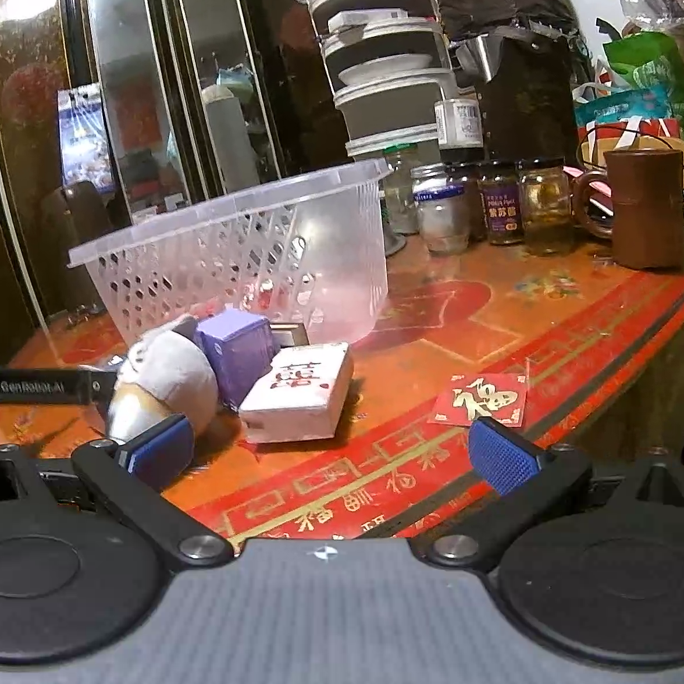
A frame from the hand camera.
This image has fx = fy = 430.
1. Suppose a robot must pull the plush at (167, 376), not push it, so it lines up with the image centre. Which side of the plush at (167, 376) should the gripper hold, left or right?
Right.
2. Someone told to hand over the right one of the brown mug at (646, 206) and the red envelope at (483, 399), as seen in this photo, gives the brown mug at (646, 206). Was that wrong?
No.
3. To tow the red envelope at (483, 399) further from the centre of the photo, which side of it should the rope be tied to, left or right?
Right.
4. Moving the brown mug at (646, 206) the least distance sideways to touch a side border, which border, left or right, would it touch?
Right.
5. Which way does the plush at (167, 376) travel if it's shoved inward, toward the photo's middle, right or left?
Right.
